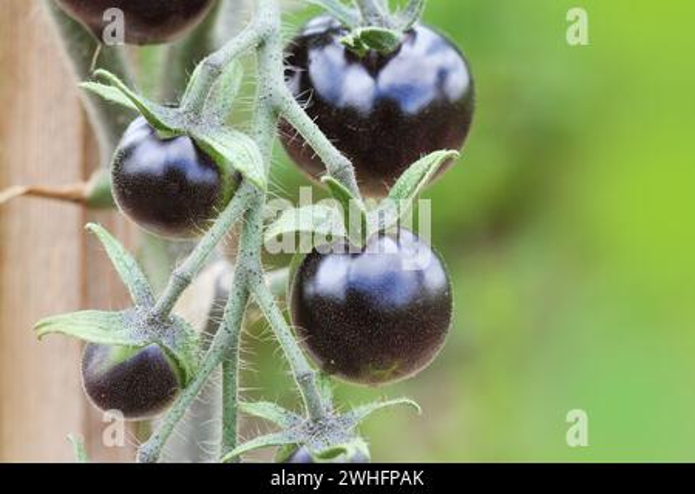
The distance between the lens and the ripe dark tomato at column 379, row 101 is 0.425 m.
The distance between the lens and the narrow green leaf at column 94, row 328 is 0.377 m.
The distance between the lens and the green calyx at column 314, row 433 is 0.377 m.
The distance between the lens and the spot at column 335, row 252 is 0.382 m.
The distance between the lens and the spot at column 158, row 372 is 0.381 m.
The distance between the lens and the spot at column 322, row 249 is 0.383 m.
